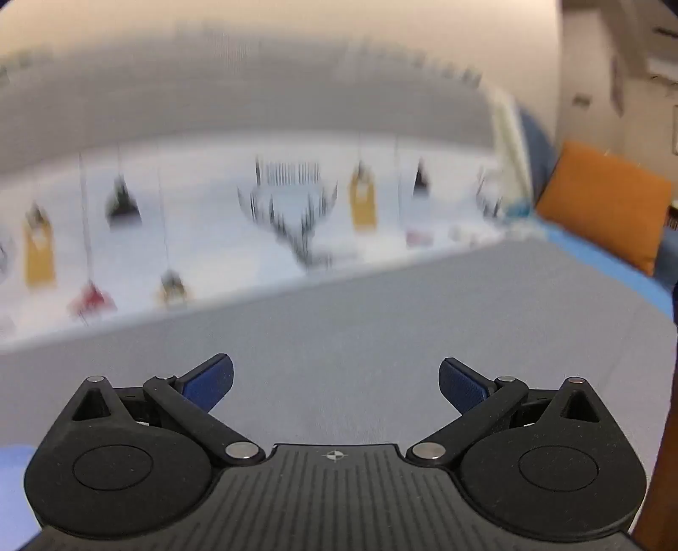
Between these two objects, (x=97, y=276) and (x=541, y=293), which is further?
(x=541, y=293)

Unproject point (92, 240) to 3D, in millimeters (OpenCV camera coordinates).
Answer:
(-334, -61, 345)

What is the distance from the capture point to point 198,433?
0.062 m

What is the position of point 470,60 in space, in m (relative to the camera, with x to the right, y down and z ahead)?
(0.370, -0.610, 0.655)

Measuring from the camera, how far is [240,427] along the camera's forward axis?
0.231 m

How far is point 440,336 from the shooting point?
35.4 centimetres

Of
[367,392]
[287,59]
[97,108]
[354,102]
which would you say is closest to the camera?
[367,392]

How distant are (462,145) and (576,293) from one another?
41.3cm

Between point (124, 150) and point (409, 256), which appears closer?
point (124, 150)

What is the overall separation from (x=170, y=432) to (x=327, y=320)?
0.323m

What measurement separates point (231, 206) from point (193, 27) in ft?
1.046

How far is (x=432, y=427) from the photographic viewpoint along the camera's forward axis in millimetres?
237

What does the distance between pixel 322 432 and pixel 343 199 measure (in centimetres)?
39.2

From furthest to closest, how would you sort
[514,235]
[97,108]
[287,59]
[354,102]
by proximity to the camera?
[514,235], [354,102], [287,59], [97,108]

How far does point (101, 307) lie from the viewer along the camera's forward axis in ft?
1.135

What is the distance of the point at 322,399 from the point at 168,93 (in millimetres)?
455

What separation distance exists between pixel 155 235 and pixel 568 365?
1.825ft

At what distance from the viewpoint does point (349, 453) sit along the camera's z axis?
57 mm

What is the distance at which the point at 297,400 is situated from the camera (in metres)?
0.262

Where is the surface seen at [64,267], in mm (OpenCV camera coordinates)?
(-376, -23, 325)

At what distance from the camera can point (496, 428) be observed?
67 millimetres

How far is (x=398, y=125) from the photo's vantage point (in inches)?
21.96
